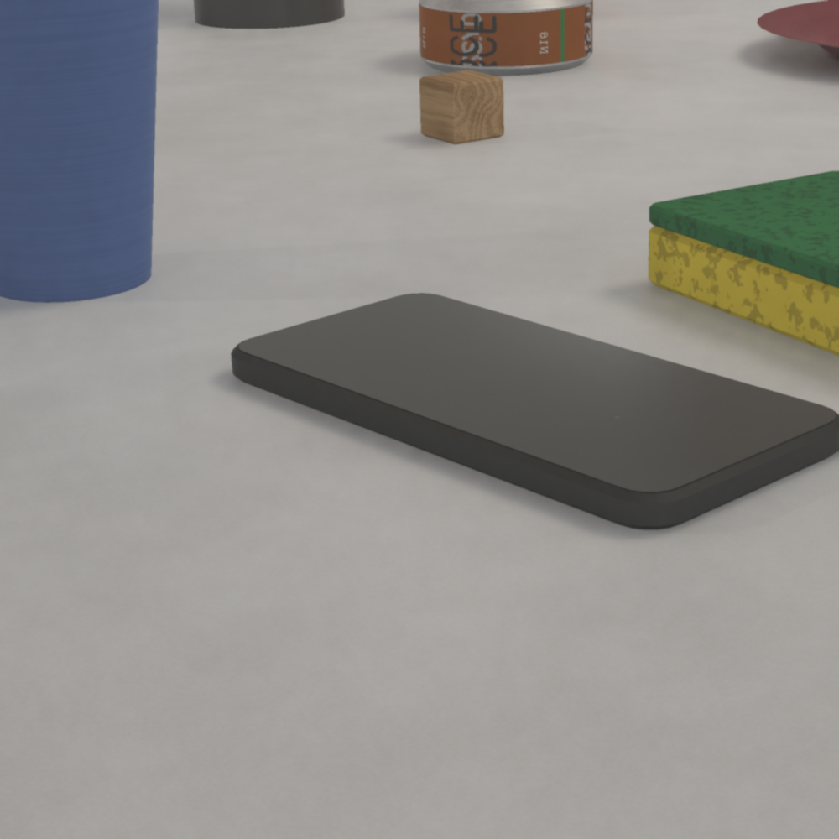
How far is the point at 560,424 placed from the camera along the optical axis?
404 mm

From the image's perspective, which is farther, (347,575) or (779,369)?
(779,369)

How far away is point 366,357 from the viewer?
1.479ft

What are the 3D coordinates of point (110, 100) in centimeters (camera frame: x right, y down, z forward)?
(-8.7, -9.0, 51.3)

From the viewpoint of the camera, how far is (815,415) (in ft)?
1.327

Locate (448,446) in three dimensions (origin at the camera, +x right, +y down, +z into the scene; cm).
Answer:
(0.6, 0.6, 40.4)

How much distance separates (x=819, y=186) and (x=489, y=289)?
0.103 metres

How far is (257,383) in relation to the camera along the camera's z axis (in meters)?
0.454

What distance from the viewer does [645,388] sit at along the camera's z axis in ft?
1.393

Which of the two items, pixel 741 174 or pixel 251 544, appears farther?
pixel 741 174

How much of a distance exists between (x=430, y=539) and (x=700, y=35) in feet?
2.130

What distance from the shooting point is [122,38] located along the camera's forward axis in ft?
1.670

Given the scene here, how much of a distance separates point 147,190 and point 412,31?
19.30 inches

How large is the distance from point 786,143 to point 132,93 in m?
0.293

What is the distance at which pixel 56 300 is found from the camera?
532 millimetres

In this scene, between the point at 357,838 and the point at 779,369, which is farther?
the point at 779,369

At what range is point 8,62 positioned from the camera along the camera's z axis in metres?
0.500
